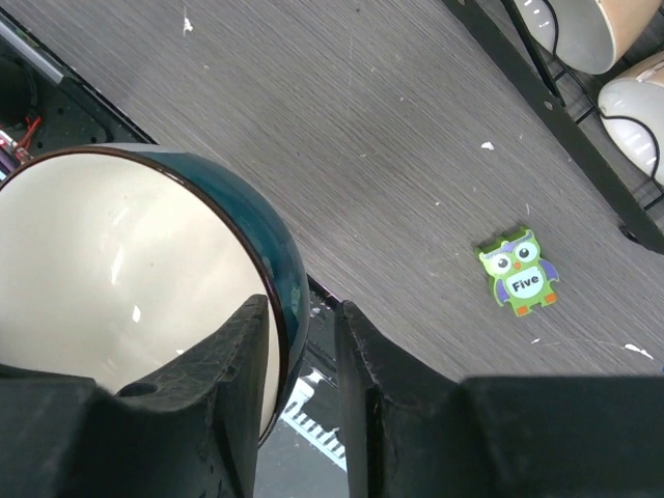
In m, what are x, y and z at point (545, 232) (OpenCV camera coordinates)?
(0.186, -0.014, 0.400)

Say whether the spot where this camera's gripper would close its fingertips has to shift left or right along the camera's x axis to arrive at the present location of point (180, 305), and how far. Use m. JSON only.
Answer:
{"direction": "left", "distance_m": 0.053}

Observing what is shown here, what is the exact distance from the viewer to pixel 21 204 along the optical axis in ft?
0.504

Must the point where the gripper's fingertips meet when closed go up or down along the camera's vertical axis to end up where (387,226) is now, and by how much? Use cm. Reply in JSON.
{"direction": "up", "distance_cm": 4.0}

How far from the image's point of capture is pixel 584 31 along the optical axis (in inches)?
12.05

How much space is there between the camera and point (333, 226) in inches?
16.36

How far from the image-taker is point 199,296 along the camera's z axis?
185mm

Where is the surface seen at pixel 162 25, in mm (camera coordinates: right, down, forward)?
(-149, -197, 388)

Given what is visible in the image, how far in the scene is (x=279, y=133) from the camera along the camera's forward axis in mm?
401

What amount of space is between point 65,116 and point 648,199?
52.0 cm

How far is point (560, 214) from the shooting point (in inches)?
15.56

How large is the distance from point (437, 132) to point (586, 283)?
0.189m

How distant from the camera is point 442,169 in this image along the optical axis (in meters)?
0.395

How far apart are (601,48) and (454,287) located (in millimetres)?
215

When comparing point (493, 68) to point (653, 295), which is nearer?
point (493, 68)

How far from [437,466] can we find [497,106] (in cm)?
38.6

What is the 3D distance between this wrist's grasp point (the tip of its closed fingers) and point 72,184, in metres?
0.094

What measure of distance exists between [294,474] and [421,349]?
0.200m

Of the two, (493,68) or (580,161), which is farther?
(493,68)

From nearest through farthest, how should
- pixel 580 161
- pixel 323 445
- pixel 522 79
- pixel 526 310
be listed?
pixel 522 79 → pixel 580 161 → pixel 526 310 → pixel 323 445

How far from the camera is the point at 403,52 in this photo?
37.7 centimetres

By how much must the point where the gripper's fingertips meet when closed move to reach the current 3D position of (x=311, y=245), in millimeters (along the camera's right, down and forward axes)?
(-9, -23, 273)

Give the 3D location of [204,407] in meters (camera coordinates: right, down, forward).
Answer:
(-0.018, 0.022, 0.061)

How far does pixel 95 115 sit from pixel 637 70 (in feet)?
1.408

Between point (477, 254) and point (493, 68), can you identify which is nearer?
point (493, 68)

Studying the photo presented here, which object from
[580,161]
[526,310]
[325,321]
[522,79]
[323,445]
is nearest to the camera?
[522,79]

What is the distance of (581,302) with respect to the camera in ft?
1.350
